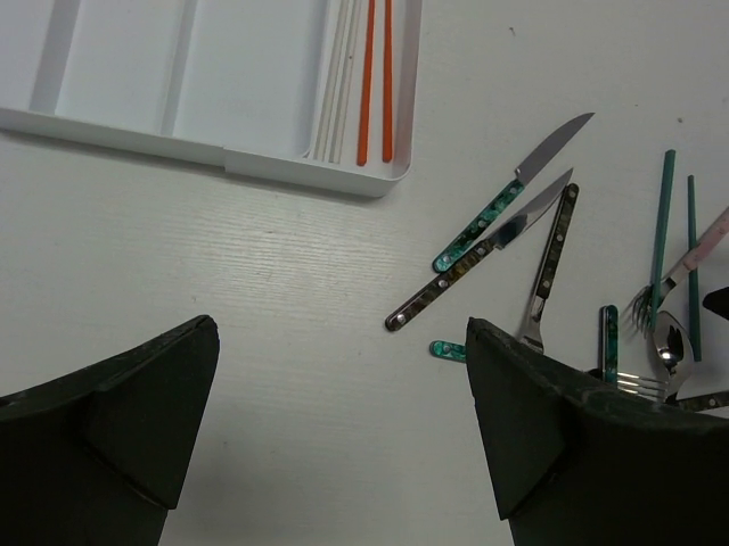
Operator: The spot at (671, 203) and the spot at (275, 162): which one is nearer to the camera?
Robot: For the spot at (671, 203) versus the spot at (275, 162), closer to the camera is the spot at (275, 162).
Operator: Please compute the straight-line distance between the spot at (646, 193) and the spot at (138, 465). Round it.
Robot: In the real scene, the spot at (646, 193) and the spot at (138, 465) are separated by 19 inches, point to point.
Operator: Say how far the spot at (275, 162) is from the spot at (18, 118). Round it.
Robot: The distance of the spot at (275, 162) from the spot at (18, 118) is about 7 inches.
Operator: Quick one: depth of the spot at (138, 465)? Round it.
Robot: From the lens, the spot at (138, 465) is about 4 inches away.
Operator: How far away does the spot at (25, 134) sit from the point where this was shot? Round it.
Robot: The distance from the camera to the spot at (25, 134) is 12 inches.
Operator: Of the spot at (18, 118) and the spot at (617, 247), which sits deeper in the scene?
Robot: Measured from the camera, the farther of the spot at (18, 118) and the spot at (617, 247) is the spot at (617, 247).
Operator: Estimate the distance between the camera and the spot at (646, 193). Round it.
Robot: The camera is separated from the spot at (646, 193) by 17 inches.
Operator: how far between the spot at (617, 247) and the spot at (671, 203)
Round it.
Robot: The segment joining the spot at (617, 247) and the spot at (671, 203) has a length of 3 inches.
